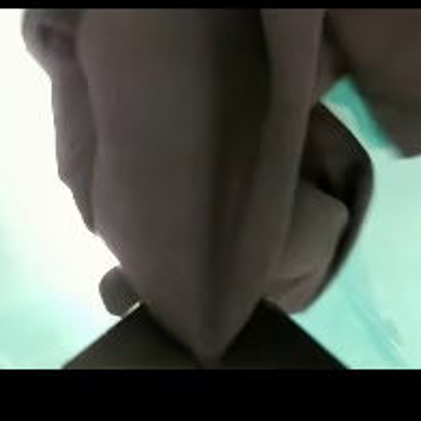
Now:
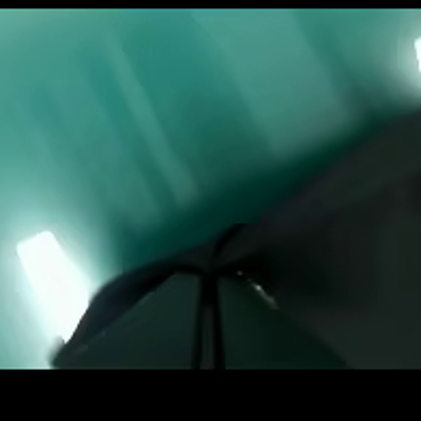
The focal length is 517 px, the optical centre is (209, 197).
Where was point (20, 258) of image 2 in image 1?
out of view
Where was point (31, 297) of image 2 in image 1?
out of view
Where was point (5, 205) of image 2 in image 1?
out of view
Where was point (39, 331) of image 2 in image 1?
out of view
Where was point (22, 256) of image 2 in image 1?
out of view
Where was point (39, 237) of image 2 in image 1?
out of view
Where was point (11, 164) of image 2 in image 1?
out of view
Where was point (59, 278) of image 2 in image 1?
out of view
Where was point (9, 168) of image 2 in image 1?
out of view
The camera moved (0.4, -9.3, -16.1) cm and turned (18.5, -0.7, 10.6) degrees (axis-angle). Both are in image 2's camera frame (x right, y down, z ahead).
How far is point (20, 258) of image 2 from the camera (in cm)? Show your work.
Same point in image 1: out of view, so can't triangulate
Depth by eye ~ 45.1 cm
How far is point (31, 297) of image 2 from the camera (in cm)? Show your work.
Same point in image 1: out of view, so can't triangulate
Depth by eye ~ 44.7 cm
